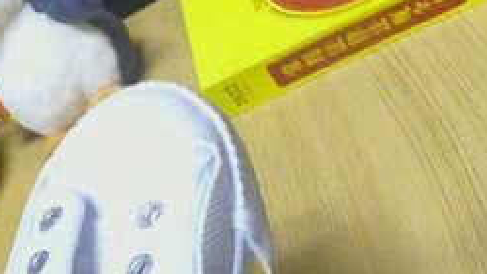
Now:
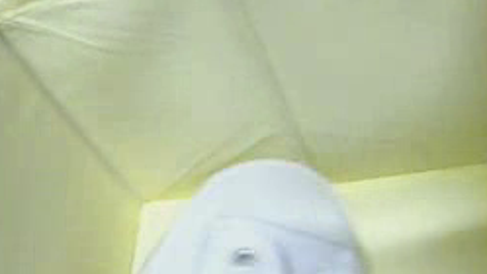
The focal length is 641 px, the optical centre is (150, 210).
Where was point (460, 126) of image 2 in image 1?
out of view
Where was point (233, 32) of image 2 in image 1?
out of view
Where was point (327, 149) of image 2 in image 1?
out of view
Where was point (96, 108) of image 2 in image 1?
out of view
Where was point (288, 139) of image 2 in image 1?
out of view
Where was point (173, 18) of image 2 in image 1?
out of view
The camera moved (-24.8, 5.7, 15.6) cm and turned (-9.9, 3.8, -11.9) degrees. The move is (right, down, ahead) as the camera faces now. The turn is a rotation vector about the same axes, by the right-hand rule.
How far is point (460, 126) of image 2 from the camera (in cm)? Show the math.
Same point in image 1: out of view, so can't triangulate
Estimated depth ≈ 24.9 cm
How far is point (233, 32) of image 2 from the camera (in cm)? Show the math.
Same point in image 1: out of view, so can't triangulate
Estimated depth ≈ 22.1 cm
